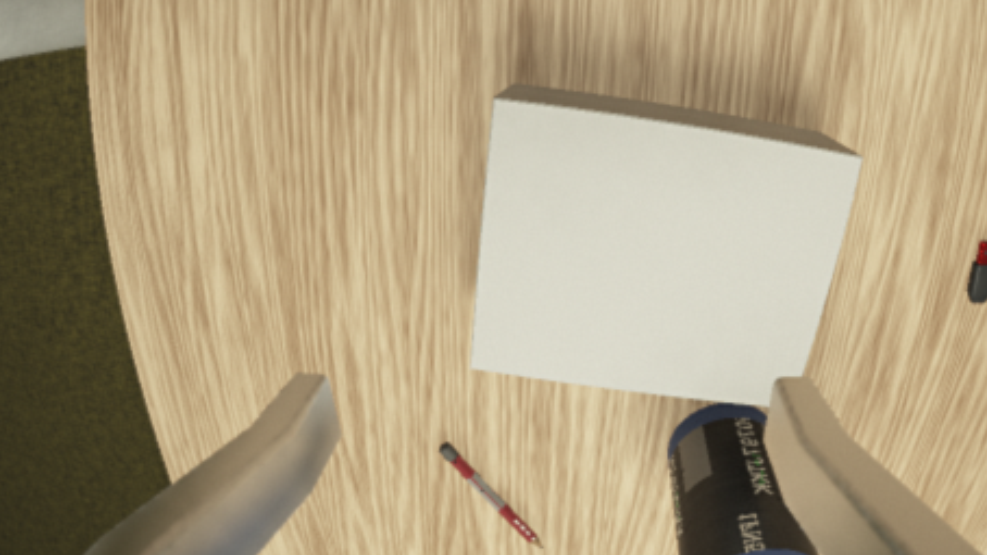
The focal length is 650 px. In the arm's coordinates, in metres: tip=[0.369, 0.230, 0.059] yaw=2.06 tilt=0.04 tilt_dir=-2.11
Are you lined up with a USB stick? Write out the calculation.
USB stick: at (983, 273)
Where the gripper would land: (574, 226)
Error right in the image: about 0.217 m
Error up in the image: about -0.042 m
Image right, in the arm's axes = (cos(yaw), sin(yaw)) = (cos(2.06), sin(2.06)) = (-0.470, 0.883)
Image up, in the arm's axes = (-sin(yaw), cos(yaw)) = (-0.883, -0.470)
Move = error right * image right + error up * image up = 0.217 * (-0.470, 0.883) + (-0.042) * (-0.883, -0.470) = (-0.065, 0.211) m
Goal = tip + move = (0.369, 0.230) + (-0.065, 0.211) = (0.304, 0.441) m
Length of the move = sqrt((-0.065)^2 + 0.211^2) = 0.221 m
Lined up (within 0.02 m)? 0.221 >= 0.02, so no
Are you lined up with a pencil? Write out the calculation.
Pencil: at (488, 492)
Where the gripper would land: (574, 226)
Error right in the image: about -0.057 m
Error up in the image: about -0.181 m
Image right, in the arm's axes = (cos(yaw), sin(yaw)) = (cos(2.06), sin(2.06)) = (-0.470, 0.883)
Image up, in the arm's axes = (-sin(yaw), cos(yaw)) = (-0.883, -0.470)
Move = error right * image right + error up * image up = -0.057 * (-0.470, 0.883) + (-0.181) * (-0.883, -0.470) = (0.187, 0.035) m
Goal = tip + move = (0.369, 0.230) + (0.187, 0.035) = (0.556, 0.265) m
Length of the move = sqrt(0.187^2 + 0.035^2) = 0.190 m
Lined up (within 0.02 m)? 0.190 >= 0.02, so no
